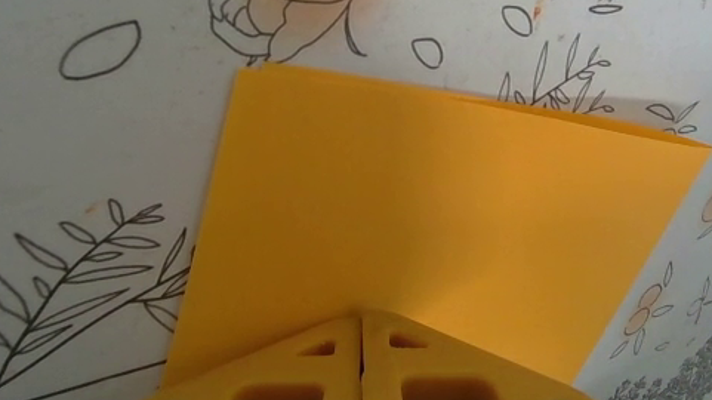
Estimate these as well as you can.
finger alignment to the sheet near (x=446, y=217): Right: 0.013 m, up: 0.021 m
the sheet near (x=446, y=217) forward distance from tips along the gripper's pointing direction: 0.005 m
